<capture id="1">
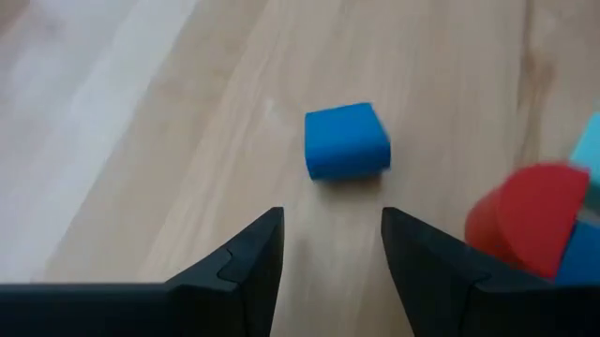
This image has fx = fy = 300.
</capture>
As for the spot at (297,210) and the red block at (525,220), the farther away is the spot at (297,210).
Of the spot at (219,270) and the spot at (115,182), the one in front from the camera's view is the spot at (219,270).
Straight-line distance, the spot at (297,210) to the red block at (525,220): 3.2 inches.
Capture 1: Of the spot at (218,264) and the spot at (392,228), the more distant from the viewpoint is the spot at (392,228).
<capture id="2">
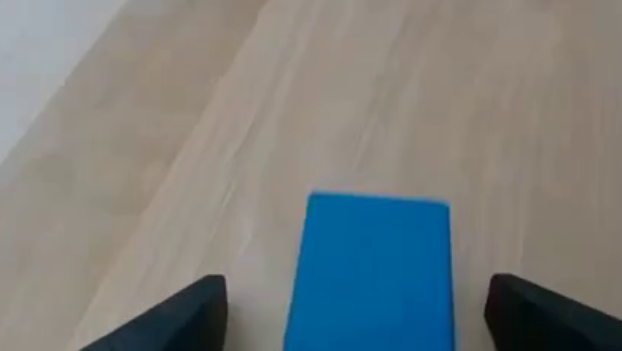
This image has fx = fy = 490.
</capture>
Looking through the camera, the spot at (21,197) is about 4.8 inches away.
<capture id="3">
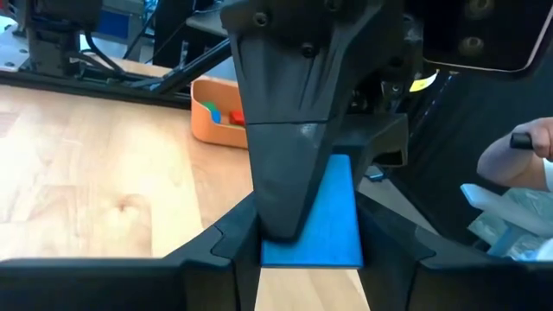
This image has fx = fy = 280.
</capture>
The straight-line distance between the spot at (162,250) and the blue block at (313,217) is 8.1 inches.
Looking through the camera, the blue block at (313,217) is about 3.4 inches away.
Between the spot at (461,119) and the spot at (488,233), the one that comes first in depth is the spot at (488,233).
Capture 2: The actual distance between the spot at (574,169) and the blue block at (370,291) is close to 2.8 inches.
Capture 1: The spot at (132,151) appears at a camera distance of 6.2 inches.
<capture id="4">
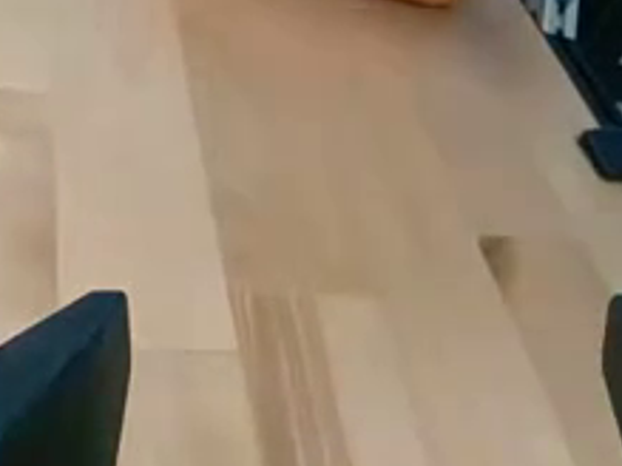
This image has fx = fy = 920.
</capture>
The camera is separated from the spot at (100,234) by 10.2 inches.
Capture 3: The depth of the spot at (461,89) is 77.3 inches.
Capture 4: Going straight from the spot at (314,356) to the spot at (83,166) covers 3.5 inches.
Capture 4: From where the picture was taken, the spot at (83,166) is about 10.8 inches away.
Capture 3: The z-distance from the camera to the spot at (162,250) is 9.7 inches.
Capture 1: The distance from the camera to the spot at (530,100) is 5.3 inches.
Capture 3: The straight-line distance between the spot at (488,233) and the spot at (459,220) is 9.8 inches.
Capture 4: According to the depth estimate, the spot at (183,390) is 9.3 inches from the camera.
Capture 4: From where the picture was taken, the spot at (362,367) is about 10.3 inches away.
